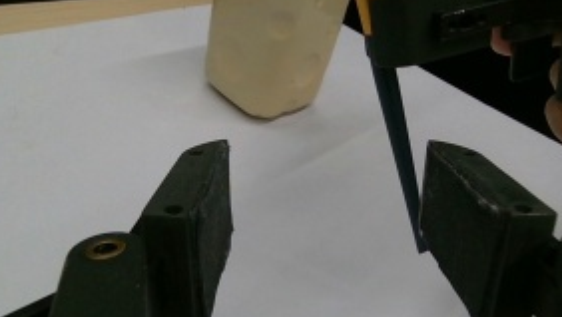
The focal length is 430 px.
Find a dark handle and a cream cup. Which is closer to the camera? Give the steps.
Dark handle: at (399, 136), depth ≈ 16.4 cm
Cream cup: at (274, 32), depth ≈ 29.5 cm
Depths: 16.4 < 29.5
Answer: dark handle
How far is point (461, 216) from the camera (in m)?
0.09
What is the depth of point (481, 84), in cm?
53.2
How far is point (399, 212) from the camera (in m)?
0.31
